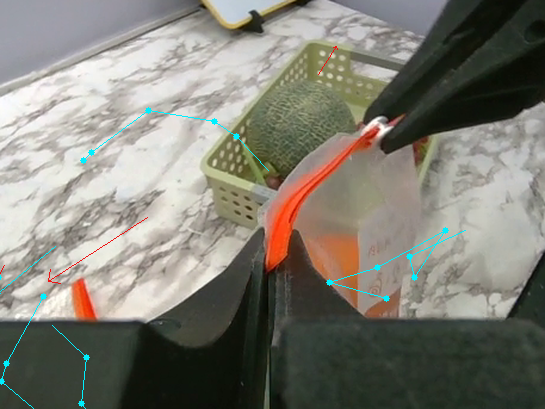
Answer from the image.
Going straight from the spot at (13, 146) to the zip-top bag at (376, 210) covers 55.2 cm.
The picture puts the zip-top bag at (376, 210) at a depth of 21.9 cm.
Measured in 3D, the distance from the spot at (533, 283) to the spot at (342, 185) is 37.0 cm.
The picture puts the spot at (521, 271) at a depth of 47.4 cm.
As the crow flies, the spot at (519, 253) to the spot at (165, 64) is 57.5 cm.
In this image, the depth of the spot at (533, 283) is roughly 46.4 cm.
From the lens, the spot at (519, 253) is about 48.9 cm away.
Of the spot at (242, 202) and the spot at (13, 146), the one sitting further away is the spot at (13, 146).
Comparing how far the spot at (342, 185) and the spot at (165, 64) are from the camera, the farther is the spot at (165, 64).
